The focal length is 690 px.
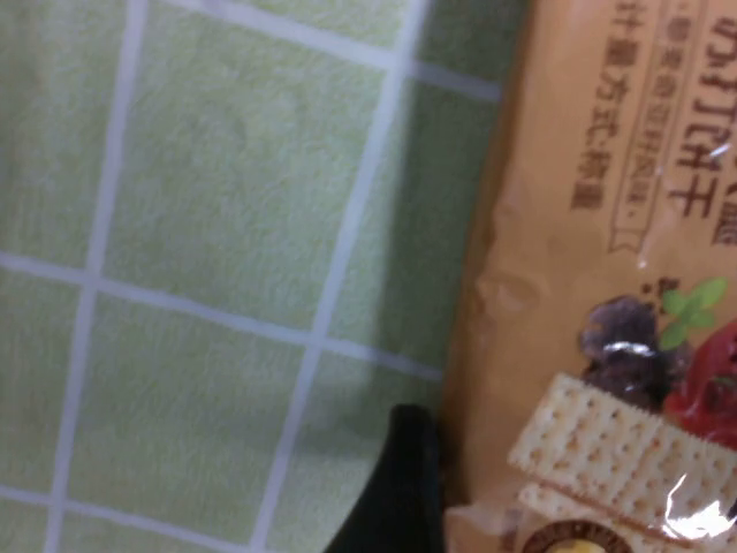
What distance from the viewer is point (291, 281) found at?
122mm

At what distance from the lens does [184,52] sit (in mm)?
111

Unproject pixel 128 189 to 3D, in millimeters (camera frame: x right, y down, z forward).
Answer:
(-40, -16, 119)

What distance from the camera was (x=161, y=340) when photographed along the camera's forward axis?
0.419ft

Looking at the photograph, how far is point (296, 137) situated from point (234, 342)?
3.9 centimetres

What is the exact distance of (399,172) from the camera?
4.52 inches

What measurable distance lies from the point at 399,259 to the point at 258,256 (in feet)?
0.080

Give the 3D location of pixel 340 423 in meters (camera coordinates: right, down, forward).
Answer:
(-0.005, 0.026, 0.131)

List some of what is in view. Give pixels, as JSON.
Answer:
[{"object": "packet", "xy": [576, 288]}]

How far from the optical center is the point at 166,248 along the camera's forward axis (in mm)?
122

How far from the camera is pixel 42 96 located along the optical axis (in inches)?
4.51

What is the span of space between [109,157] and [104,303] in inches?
1.05

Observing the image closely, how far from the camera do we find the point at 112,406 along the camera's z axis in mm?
133

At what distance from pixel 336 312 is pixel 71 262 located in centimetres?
4.8

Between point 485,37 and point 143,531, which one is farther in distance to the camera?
point 143,531

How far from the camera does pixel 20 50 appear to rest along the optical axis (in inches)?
4.42
